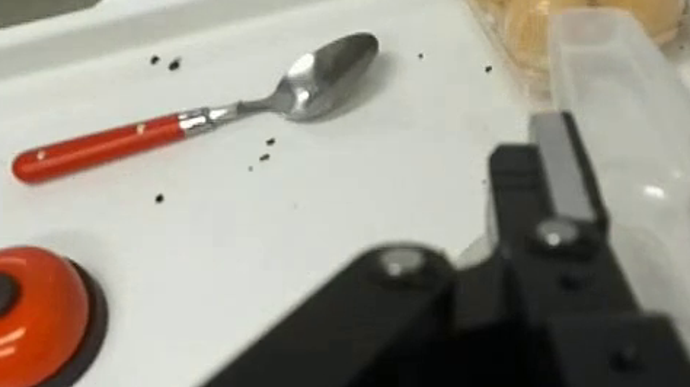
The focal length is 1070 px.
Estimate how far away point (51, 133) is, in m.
0.552
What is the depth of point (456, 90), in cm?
53.5
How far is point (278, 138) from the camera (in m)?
0.532
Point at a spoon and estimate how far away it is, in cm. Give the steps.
Pixel: (319, 82)
Endpoints: (33, 184), (368, 64)
Apparent span = sqrt((368 - 33)^2 + (184 - 64)^2) = 356 px
Actual span: about 17.7 cm
Distance = focal length * actual span / apparent span = 1070 * 17.7 / 356 = 53.2 cm
